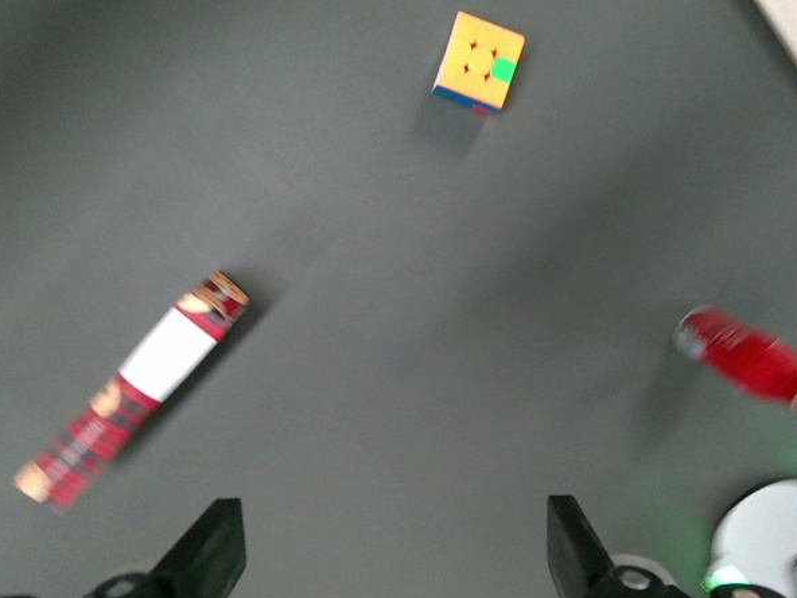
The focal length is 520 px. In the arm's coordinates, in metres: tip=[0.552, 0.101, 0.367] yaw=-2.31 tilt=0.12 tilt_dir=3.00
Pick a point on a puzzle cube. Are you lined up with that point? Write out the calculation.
Puzzle cube: at (478, 59)
Where the gripper would land: (388, 285)
Error right in the picture ≈ 0.079 m
Error up in the picture ≈ 0.194 m
Picture right, in the arm's axes = (cos(yaw), sin(yaw)) = (cos(-2.31), sin(-2.31)) = (-0.674, -0.739)
Picture up, in the arm's axes = (-sin(yaw), cos(yaw)) = (0.739, -0.674)
Move = error right × picture right + error up × picture up = 0.079 × (-0.674, -0.739) + 0.194 × (0.739, -0.674) = (0.090, -0.189) m
New position = tip + move = (0.552, 0.101) + (0.090, -0.189) = (0.642, -0.088) m
Distance to move = √(0.090² + (-0.189)²) = 0.209 m
Lined up (within 0.02 m)? 0.209 ≥ 0.02, so no
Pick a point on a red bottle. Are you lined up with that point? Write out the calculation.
Red bottle: at (759, 364)
Where the gripper would land: (388, 285)
Error right in the picture ≈ 0.311 m
Error up in the picture ≈ -0.051 m
Picture right, in the arm's axes = (cos(yaw), sin(yaw)) = (cos(-2.31), sin(-2.31)) = (-0.674, -0.739)
Picture up, in the arm's axes = (-sin(yaw), cos(yaw)) = (0.739, -0.674)
Move = error right × picture right + error up × picture up = 0.311 × (-0.674, -0.739) + (-0.051) × (0.739, -0.674) = (-0.247, -0.195) m
New position = tip + move = (0.552, 0.101) + (-0.247, -0.195) = (0.305, -0.094) m
Distance to move = √((-0.247)² + (-0.195)²) = 0.315 m
Lined up (within 0.02 m)? 0.315 ≥ 0.02, so no
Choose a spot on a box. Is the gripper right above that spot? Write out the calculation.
Box: at (136, 388)
Where the gripper would land: (388, 285)
Error right in the picture ≈ -0.213 m
Error up in the picture ≈ -0.068 m
Picture right, in the arm's axes = (cos(yaw), sin(yaw)) = (cos(-2.31), sin(-2.31)) = (-0.674, -0.739)
Picture up, in the arm's axes = (-sin(yaw), cos(yaw)) = (0.739, -0.674)
Move = error right × picture right + error up × picture up = -0.213 × (-0.674, -0.739) + (-0.068) × (0.739, -0.674) = (0.093, 0.203) m
New position = tip + move = (0.552, 0.101) + (0.093, 0.203) = (0.645, 0.304) m
Distance to move = √(0.093² + 0.203²) = 0.223 m
Lined up (within 0.02 m)? 0.223 ≥ 0.02, so no
